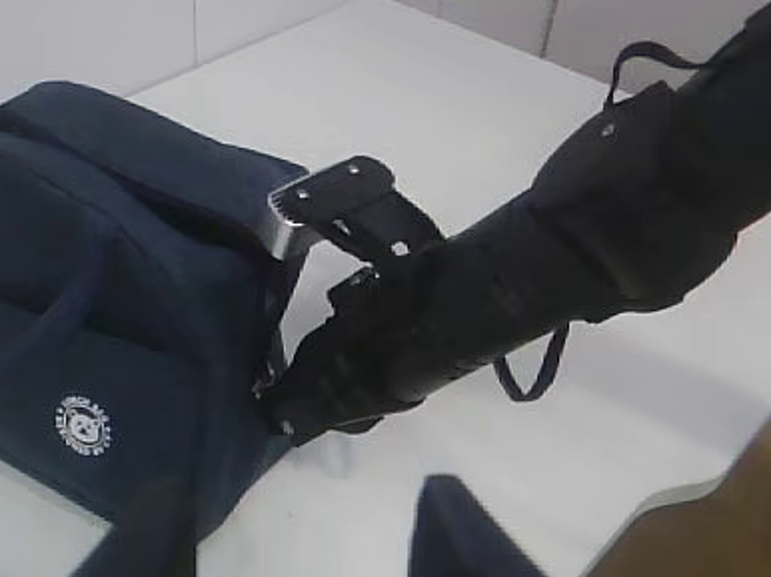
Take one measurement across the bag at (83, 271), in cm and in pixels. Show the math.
Real size ≈ 21.3 cm
Edges: (69, 495), (96, 91)
Size in pixels = √((96 − 69)² + (495 − 91)²) = 405 px
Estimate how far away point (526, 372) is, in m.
0.65
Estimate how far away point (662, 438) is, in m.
0.61
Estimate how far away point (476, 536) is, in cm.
10.1
